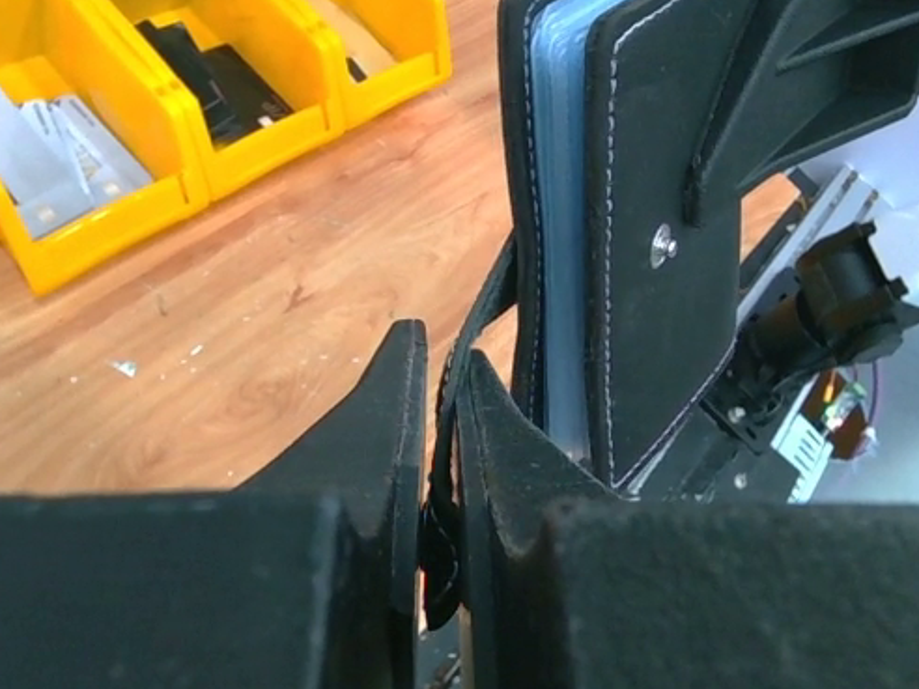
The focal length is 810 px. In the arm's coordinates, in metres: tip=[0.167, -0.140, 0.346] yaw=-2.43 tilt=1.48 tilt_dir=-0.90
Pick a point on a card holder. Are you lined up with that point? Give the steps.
Card holder: at (641, 174)
Where the gripper would land if lowered vertically: (213, 639)
Error right in the picture ≈ 0.020 m
Error up in the picture ≈ 0.021 m
Picture right, in the arm's axes = (cos(yaw), sin(yaw)) = (cos(-2.43), sin(-2.43)) = (-0.757, -0.653)
Picture up, in the arm's axes = (-sin(yaw), cos(yaw)) = (0.653, -0.757)
Move = error right * picture right + error up * picture up = 0.020 * (-0.757, -0.653) + 0.021 * (0.653, -0.757) = (-0.001, -0.029) m
New position = tip + move = (0.167, -0.140) + (-0.001, -0.029) = (0.166, -0.169) m
Distance to move = sqrt((-0.001)^2 + (-0.029)^2) = 0.029 m
Lined up (within 0.02 m)? 0.029 >= 0.02, so no
